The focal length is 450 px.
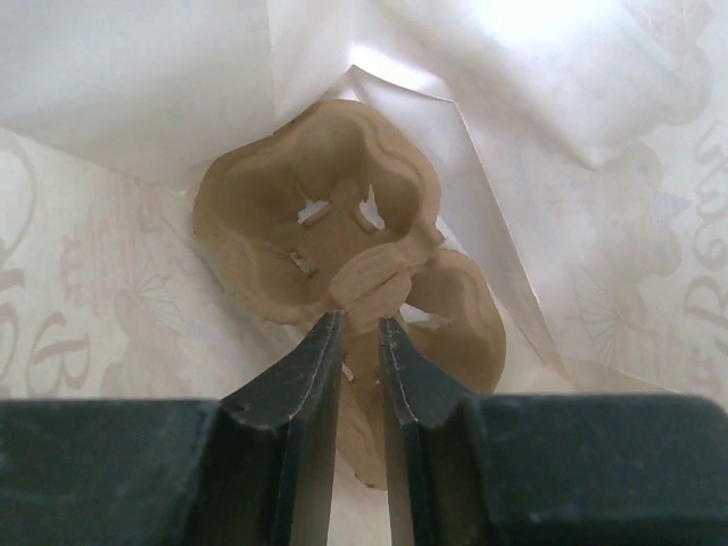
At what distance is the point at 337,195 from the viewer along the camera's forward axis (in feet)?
0.826

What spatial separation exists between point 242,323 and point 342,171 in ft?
0.334

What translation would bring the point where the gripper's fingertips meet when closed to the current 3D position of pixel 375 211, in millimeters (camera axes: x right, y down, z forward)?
(8, -52, 101)

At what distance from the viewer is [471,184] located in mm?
255

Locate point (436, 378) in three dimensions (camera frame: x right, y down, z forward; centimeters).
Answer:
(1.4, 2.1, 8.9)

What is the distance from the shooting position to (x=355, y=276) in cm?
20.2

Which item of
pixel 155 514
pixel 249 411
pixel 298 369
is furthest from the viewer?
pixel 298 369

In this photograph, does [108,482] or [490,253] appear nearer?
[108,482]

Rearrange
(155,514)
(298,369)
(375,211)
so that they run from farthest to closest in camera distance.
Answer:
(375,211)
(298,369)
(155,514)

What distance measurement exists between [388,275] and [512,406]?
16.9 centimetres

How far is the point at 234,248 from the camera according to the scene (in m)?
0.231

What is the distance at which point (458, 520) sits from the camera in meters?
0.040

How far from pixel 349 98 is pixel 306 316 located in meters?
0.124

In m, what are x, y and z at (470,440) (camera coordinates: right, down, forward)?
(0.008, 0.013, 0.035)

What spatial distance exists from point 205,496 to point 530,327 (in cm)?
26.2

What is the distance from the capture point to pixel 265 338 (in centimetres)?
25.4

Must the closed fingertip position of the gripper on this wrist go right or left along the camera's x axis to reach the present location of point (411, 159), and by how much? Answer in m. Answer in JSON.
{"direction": "right", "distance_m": 0.025}

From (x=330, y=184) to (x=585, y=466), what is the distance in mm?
228

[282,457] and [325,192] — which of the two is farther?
[325,192]

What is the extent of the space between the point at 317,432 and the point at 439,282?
0.549 ft

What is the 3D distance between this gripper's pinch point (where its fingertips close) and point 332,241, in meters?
0.110

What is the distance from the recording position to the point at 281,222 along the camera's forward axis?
25.5 cm

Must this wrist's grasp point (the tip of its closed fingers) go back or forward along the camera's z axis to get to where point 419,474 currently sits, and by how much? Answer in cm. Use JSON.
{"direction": "back", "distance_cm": 9.4}

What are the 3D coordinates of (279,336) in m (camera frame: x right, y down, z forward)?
(-0.050, 0.036, 0.255)

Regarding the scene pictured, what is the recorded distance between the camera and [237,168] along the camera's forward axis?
22.7cm

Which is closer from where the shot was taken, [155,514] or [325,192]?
[155,514]

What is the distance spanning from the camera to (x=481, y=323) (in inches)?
8.96
